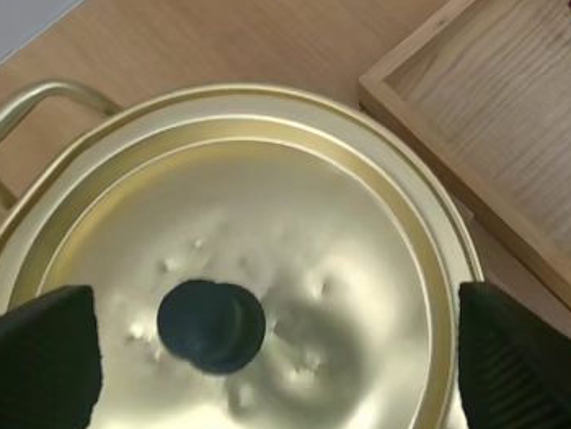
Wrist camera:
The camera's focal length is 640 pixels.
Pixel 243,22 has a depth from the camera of 0.319 metres.
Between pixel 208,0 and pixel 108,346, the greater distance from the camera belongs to pixel 208,0.
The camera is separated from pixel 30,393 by 0.100 metres.
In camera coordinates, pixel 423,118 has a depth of 0.281 metres.
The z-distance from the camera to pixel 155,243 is 0.220 metres.
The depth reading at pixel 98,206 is 0.228 metres.
